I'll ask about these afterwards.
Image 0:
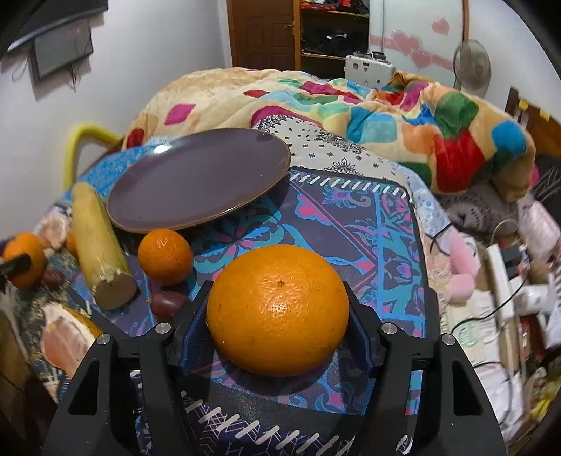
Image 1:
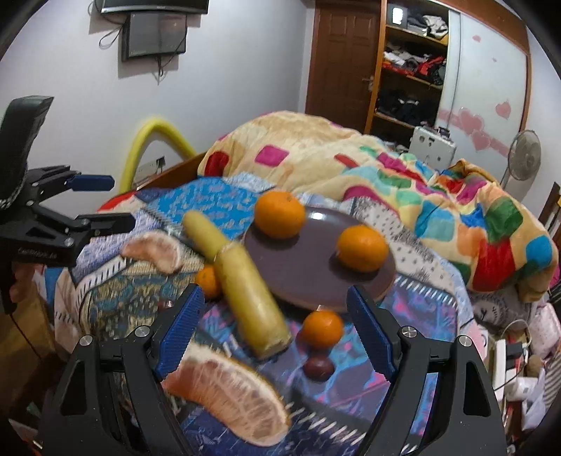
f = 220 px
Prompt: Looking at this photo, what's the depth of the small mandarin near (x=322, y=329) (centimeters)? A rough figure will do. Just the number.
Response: 16

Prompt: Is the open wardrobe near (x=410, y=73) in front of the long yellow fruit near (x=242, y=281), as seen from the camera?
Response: no

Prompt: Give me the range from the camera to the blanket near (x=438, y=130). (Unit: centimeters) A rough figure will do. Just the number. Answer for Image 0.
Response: 37

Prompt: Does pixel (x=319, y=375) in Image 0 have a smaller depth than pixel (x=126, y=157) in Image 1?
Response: yes

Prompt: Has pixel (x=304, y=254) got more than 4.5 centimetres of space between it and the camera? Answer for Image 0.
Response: yes

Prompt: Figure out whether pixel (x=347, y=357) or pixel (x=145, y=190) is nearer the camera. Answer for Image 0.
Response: pixel (x=347, y=357)

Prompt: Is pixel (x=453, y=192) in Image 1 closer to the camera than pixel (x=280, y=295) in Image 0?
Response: no

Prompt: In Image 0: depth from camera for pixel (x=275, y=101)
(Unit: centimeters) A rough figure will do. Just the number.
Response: 39

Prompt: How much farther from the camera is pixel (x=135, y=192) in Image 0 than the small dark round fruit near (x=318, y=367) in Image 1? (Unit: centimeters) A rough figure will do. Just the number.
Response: 5

